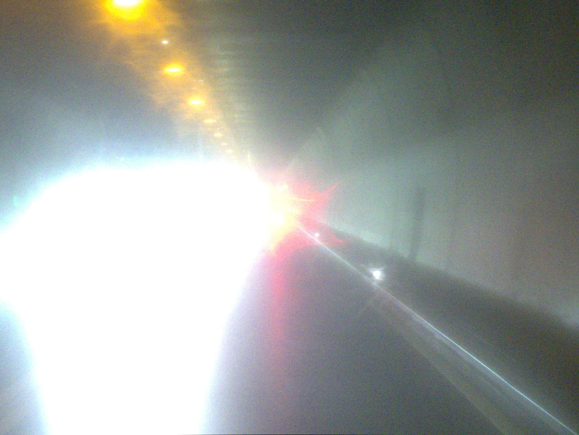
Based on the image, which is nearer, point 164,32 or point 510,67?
point 510,67

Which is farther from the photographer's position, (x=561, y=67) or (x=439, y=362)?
(x=561, y=67)

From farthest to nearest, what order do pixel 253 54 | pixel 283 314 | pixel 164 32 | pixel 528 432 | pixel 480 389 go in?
1. pixel 253 54
2. pixel 283 314
3. pixel 164 32
4. pixel 480 389
5. pixel 528 432

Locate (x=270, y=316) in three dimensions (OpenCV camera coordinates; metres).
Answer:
(-0.44, 2.27, 28.62)

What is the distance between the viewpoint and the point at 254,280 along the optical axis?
93.7 feet

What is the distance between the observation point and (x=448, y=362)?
1169 centimetres

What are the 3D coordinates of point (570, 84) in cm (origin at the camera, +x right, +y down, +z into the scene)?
(319, -149, 1411)

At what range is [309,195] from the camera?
93.9ft

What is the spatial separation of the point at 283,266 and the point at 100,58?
6.95 meters

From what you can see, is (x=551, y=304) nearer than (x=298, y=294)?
Yes

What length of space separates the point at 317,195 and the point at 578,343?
17.0 m

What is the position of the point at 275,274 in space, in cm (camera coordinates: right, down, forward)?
(-31, 131, 2862)

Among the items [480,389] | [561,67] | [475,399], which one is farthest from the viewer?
[561,67]

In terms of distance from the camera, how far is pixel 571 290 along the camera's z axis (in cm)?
1343

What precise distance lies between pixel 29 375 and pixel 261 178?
1834cm

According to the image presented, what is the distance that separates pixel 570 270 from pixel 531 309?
179 centimetres

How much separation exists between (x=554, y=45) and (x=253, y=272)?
600 inches

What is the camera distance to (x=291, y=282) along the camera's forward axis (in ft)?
93.9

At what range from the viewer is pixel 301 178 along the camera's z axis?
28643 mm

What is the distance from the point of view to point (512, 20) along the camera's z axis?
16.1m

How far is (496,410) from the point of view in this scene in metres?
9.11

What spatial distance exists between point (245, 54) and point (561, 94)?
665 inches

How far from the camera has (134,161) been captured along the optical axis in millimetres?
71940
